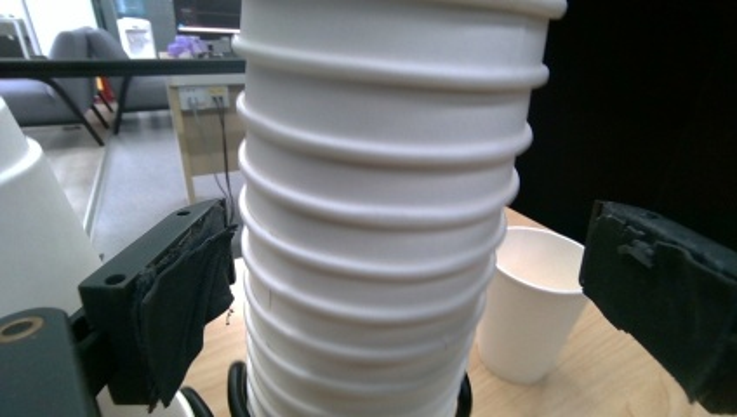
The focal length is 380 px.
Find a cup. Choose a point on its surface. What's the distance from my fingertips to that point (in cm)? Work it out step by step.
Where the fingertips would meet: at (400, 233), depth: about 11.4 cm
Cup: at (536, 299), depth: about 26.3 cm
Forward = object depth - fingertip depth = 26.3 - 11.4 = 14.9 cm
Right of the fingertips: about 10.8 cm
Down from the fingertips: about 5.6 cm
Straight-line distance = sqrt(forward^2 + right^2 + down^2) = sqrt(14.9^2 + 10.8^2 + 5.6^2) = 19.2 cm
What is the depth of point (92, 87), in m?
2.945
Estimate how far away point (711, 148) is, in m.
0.916
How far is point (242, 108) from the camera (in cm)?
8.7
